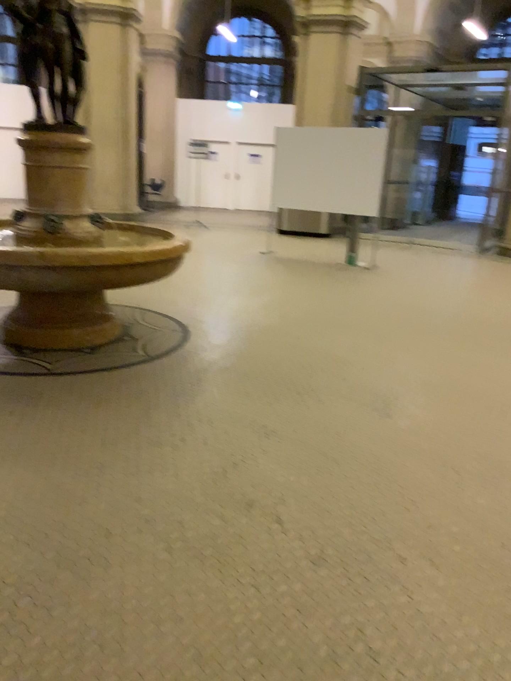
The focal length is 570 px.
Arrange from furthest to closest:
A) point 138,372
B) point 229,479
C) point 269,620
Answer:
point 138,372 → point 229,479 → point 269,620

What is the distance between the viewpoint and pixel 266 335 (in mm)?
4695

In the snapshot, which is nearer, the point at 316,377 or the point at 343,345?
the point at 316,377

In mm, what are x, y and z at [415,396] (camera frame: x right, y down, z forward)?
(1033, 408, 3641)

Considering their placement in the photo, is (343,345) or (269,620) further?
(343,345)

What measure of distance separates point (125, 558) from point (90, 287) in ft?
7.03

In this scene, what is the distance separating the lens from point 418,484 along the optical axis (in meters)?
2.60

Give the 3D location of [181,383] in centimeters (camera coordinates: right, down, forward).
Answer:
(-47, 32, 365)

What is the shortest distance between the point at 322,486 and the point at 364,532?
1.13 feet

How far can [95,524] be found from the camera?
85.7 inches

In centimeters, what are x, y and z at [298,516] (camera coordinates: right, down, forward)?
(18, 75, 231)

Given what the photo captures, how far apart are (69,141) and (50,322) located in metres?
1.30

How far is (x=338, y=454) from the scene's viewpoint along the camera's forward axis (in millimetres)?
2822

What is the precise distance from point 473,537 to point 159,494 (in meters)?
1.28

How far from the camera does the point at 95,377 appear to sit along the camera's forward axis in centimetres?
367

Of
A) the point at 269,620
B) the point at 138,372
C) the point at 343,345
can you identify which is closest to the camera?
the point at 269,620

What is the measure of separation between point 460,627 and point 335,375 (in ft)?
7.34

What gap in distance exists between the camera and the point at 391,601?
188 centimetres

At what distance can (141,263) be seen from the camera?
3787 mm

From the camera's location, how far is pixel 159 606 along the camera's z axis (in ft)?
5.89

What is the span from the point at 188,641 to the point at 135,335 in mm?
3034

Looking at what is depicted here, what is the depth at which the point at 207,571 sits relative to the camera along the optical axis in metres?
1.96
